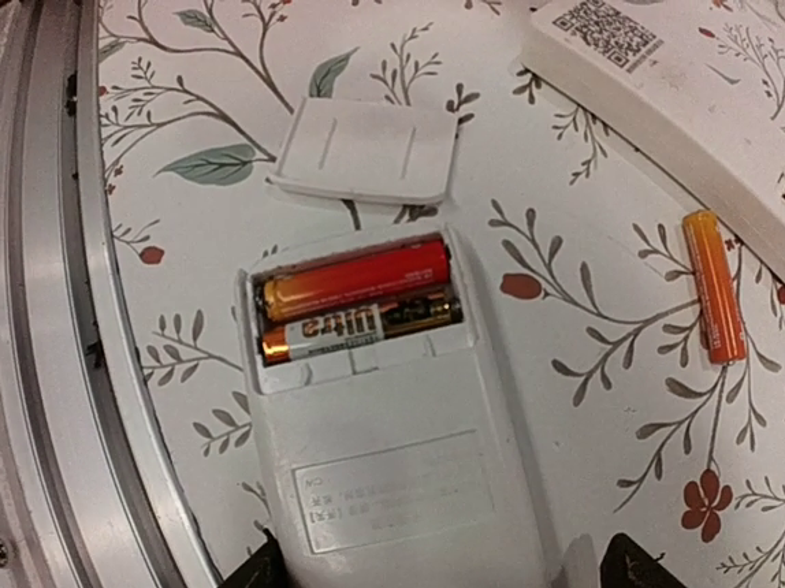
Of the two ends of the x-interval covering the QR-code remote and the black-and-gold battery at (363, 326), which, left or right, is set by the QR-code remote?
=> right
If the hand sits mid-frame, which side of it, left or right, has less room to spare because of the QR-code remote?
=> right
Suppose the right side of the image were blacked out. Would the loose orange battery at (715, 285) be hidden?
=> yes
Suppose an object were set at the exact midpoint of the loose orange battery at (715, 285) and the red-orange battery at (358, 281). Would it show up left of the loose orange battery at (715, 285) in the image?
=> yes
